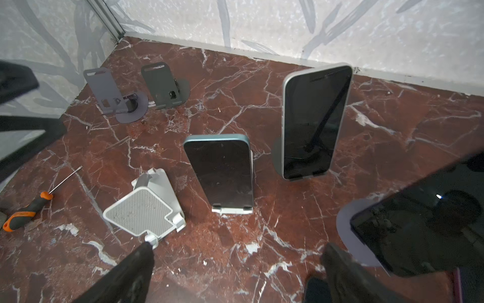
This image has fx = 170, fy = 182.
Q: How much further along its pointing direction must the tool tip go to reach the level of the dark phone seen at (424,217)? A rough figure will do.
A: 6 cm
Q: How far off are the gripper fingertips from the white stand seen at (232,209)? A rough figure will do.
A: 19 cm
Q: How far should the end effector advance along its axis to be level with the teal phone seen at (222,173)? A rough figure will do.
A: 11 cm
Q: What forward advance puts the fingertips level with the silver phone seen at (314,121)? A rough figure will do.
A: 13 cm
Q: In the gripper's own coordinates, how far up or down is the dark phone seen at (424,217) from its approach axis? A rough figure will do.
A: 4 cm down
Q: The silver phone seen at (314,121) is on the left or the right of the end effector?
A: Right
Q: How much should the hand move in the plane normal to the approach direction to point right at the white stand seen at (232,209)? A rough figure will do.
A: 1 cm left, 12 cm down
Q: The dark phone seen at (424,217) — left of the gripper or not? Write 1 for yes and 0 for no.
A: 0
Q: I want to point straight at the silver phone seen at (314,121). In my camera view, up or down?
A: Up
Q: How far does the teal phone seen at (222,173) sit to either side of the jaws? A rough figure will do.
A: 2 cm left
